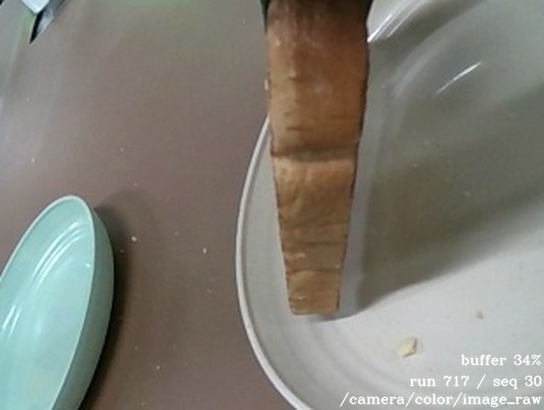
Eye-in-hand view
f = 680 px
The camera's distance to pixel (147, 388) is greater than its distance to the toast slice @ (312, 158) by 22.0 cm.
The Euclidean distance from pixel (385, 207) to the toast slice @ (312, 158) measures 13.1 cm.
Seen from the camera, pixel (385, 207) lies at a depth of 25.7 cm.
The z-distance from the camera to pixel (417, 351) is 21.7 cm.
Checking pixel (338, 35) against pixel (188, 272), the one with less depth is pixel (338, 35).
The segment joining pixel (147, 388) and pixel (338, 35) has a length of 27.6 cm.
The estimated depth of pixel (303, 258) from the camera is 17.1 cm.
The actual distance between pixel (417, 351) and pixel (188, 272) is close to 17.4 cm.
